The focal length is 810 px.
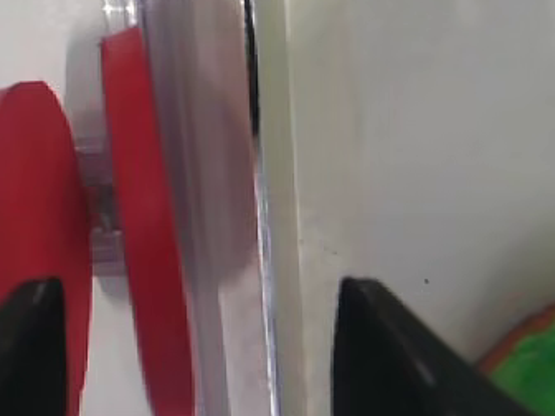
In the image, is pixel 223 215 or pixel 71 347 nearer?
pixel 71 347

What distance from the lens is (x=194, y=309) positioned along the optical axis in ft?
0.751

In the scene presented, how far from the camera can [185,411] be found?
15.3 cm

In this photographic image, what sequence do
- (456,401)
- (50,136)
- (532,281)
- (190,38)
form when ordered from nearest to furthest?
(456,401), (50,136), (190,38), (532,281)

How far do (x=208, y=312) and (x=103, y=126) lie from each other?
6.1 centimetres

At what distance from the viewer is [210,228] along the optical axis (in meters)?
0.220

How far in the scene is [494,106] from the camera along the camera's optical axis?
211 millimetres

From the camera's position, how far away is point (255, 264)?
0.224 meters

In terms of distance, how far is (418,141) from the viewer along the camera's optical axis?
8.41 inches

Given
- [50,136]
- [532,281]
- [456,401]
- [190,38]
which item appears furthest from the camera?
[532,281]

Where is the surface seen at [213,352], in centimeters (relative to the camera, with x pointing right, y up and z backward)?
(-1.8, -4.1, -23.4)

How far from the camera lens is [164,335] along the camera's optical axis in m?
0.140

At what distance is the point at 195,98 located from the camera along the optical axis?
206 millimetres

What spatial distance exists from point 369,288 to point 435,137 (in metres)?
0.105

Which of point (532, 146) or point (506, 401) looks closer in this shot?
point (506, 401)

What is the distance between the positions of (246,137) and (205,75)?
0.065 feet

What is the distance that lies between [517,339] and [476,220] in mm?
31

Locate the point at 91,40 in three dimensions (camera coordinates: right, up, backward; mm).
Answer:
(-47, 43, -200)

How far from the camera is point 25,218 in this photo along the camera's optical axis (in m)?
0.158

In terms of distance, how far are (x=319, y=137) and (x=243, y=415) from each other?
0.085 meters

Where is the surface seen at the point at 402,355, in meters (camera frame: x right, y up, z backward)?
(0.014, -0.017, -0.096)

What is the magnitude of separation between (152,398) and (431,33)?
0.369ft

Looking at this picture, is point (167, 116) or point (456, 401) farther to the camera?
point (167, 116)
